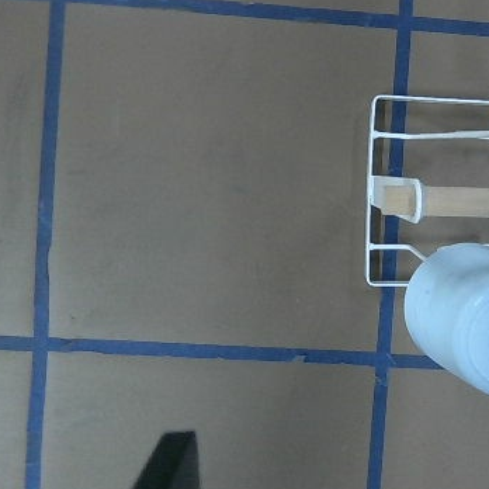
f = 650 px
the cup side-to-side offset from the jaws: 5.1 centimeters right
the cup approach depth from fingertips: 14.7 centimeters
